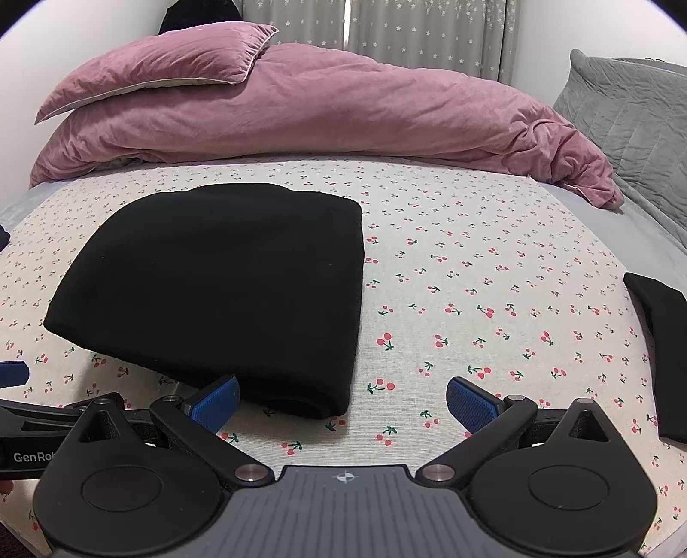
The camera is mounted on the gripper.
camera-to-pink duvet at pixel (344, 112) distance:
21 inches
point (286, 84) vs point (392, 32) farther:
point (392, 32)
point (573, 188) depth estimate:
25 inches
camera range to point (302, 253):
9 inches
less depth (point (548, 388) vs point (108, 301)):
point (108, 301)
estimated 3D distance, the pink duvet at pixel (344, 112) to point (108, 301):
21 inches
